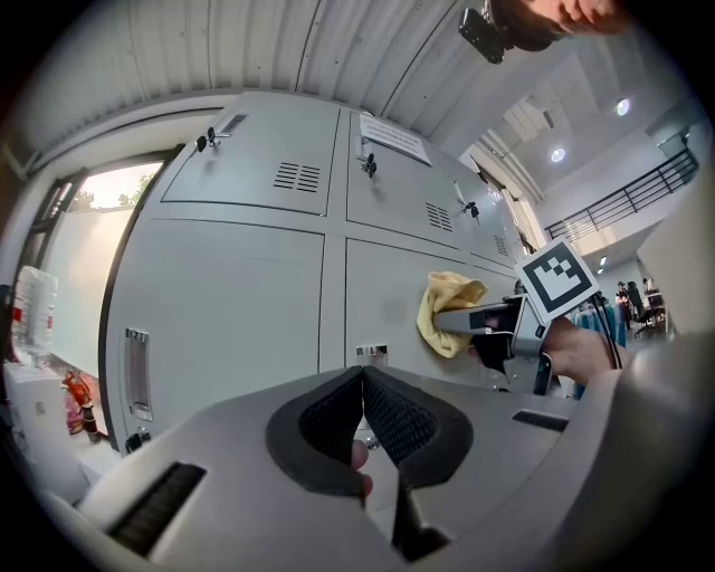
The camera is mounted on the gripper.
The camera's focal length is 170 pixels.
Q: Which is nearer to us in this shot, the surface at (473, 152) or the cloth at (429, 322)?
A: the cloth at (429, 322)
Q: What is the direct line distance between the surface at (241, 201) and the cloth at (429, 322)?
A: approx. 311 mm
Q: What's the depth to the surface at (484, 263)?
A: approx. 357 mm
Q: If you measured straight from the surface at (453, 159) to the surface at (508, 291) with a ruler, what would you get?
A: approx. 511 mm
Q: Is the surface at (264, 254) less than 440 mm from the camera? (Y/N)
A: Y
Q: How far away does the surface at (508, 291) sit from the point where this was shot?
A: approx. 378 mm
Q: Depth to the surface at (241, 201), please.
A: approx. 191 mm
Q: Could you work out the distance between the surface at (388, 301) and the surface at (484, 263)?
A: approx. 307 mm
